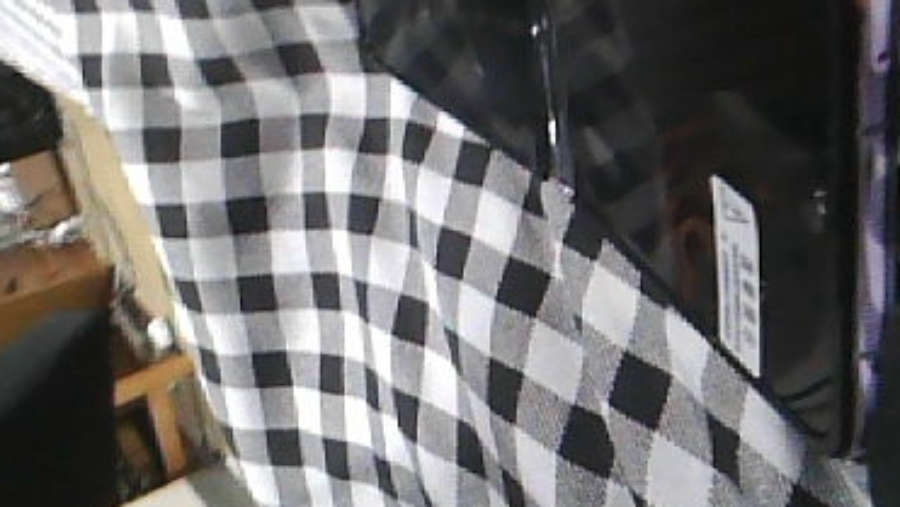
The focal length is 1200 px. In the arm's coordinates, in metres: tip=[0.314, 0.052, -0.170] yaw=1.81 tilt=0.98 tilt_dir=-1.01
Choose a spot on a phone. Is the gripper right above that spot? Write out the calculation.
Phone: pixel (651, 27)
Where the gripper would land: (868, 198)
Offset right in the picture: about -0.046 m
Offset up in the picture: about -0.002 m
Picture right, in the arm's axes = (cos(yaw), sin(yaw)) = (cos(1.81), sin(1.81)) = (-0.237, 0.972)
Picture up, in the arm's axes = (-sin(yaw), cos(yaw)) = (-0.972, -0.237)
Move = offset right * picture right + offset up * picture up = -0.046 * (-0.237, 0.972) + (-0.002) * (-0.972, -0.237) = (0.013, -0.044) m
Target = tip + move = (0.314, 0.052) + (0.013, -0.044) = (0.327, 0.008) m
Length of the move = sqrt(0.013^2 + (-0.044)^2) = 0.046 m
Lined up (within 0.02 m)? 0.046 >= 0.02, so no
